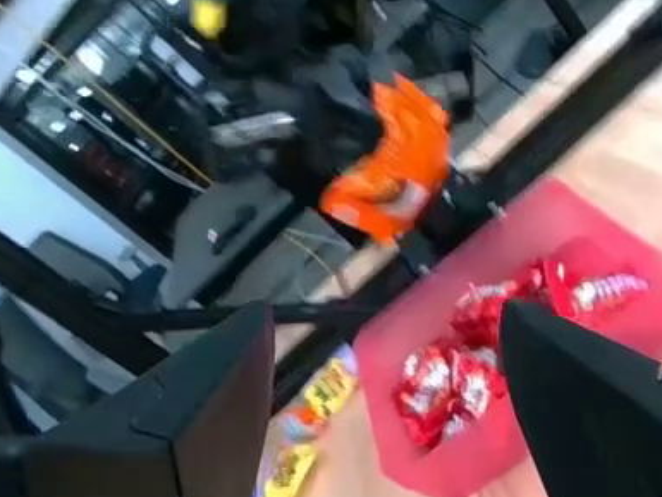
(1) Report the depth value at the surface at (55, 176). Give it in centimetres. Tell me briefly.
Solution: Close to 349.8 cm.
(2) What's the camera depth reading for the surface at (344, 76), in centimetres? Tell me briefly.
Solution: It's about 32.4 cm away.
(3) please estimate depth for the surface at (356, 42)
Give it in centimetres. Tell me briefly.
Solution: Looks like 35.4 cm.
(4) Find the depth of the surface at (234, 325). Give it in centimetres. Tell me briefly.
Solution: It's about 9.1 cm away.
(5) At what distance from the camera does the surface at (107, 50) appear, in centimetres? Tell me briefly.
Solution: It's about 332.3 cm away.
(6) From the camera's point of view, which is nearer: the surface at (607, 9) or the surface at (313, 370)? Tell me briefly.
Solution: The surface at (313, 370), it seems.
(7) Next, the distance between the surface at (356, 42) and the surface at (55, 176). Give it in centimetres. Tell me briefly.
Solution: ~360.7 cm
